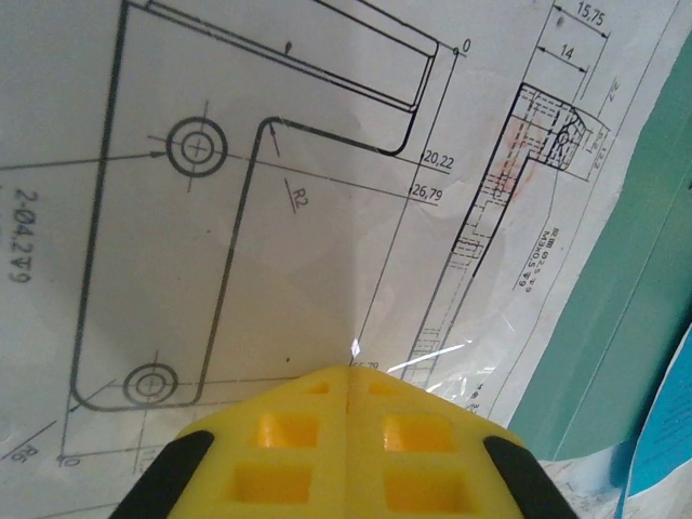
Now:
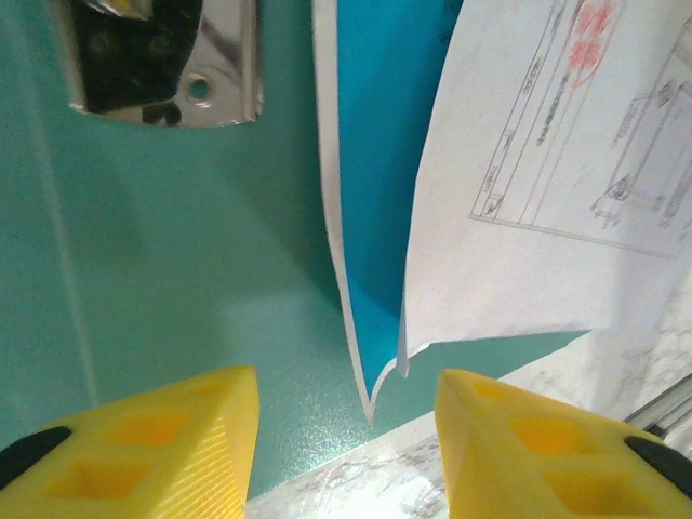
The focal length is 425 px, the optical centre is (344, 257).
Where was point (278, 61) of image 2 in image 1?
out of view
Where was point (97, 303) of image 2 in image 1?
[602, 294]
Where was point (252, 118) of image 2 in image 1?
out of view
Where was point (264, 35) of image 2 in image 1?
out of view
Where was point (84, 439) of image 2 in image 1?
on the gripper
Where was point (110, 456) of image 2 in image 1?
on the gripper
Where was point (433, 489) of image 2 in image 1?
out of view
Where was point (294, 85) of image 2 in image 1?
out of view
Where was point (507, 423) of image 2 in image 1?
on the gripper
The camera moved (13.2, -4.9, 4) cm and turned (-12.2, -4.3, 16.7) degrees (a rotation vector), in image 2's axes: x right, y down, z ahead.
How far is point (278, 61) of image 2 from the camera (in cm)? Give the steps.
Match in image 1: out of view, so can't triangulate
Depth ≈ 8.0 cm
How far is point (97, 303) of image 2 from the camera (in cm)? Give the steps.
Match in image 1: (602, 294)
Lens distortion: small
Without the rotation = (602, 294) rotated by (12.2, 4.3, -16.7) degrees = (641, 117)
Shift in x = 641 − 97 = 544 px
Pixels from centre = 641 − 344 = 297 px
Depth = (focal length × move right − pixels from centre × move ahead) ÷ shift = (425 × 13.2 − 297 × 4) ÷ 544 = (5610 − 1188) ÷ 544 = 4422 ÷ 544 = 8.1 cm
